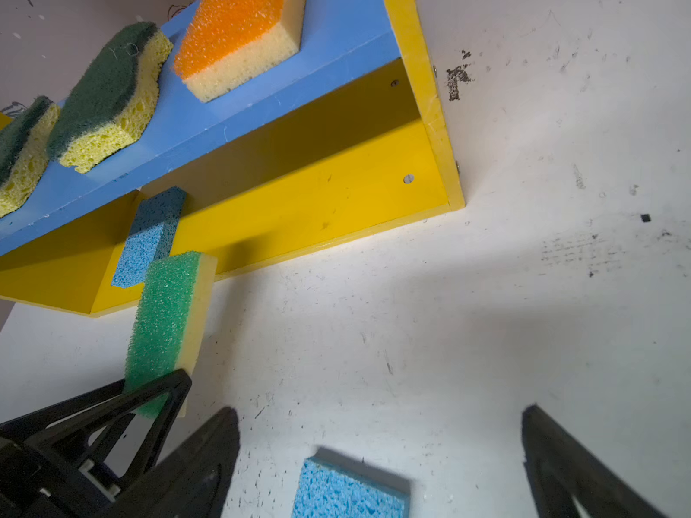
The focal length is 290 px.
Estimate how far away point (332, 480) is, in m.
0.19
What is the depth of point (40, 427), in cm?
18.8
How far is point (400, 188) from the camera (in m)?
0.26
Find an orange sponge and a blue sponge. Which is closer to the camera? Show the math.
Orange sponge: pixel (242, 36), depth ≈ 14.7 cm
Blue sponge: pixel (150, 240), depth ≈ 37.1 cm
Depths: 14.7 < 37.1
Answer: orange sponge
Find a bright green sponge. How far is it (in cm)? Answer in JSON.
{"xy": [170, 320], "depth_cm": 22.3}
